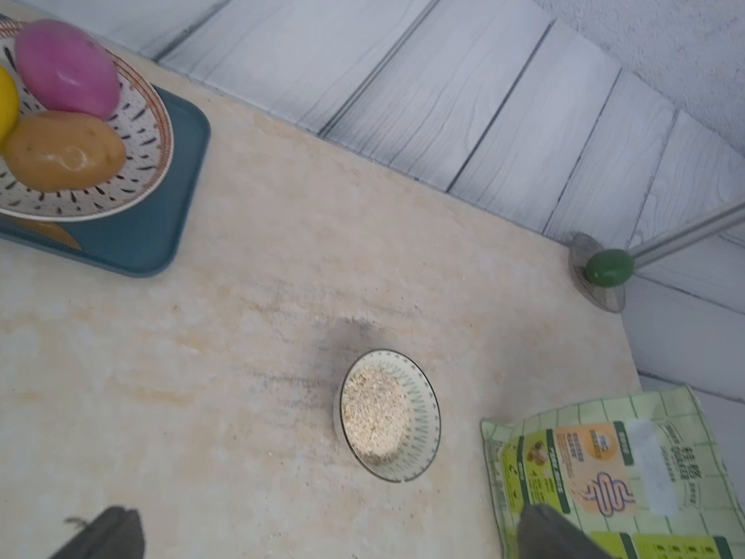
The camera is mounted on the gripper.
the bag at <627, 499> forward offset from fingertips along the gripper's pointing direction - 0.174 m
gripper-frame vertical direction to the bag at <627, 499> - Down
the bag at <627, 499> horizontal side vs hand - Right
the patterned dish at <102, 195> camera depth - 0.356 m
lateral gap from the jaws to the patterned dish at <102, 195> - Left: 0.190 m
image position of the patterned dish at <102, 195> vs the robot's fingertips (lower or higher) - Higher
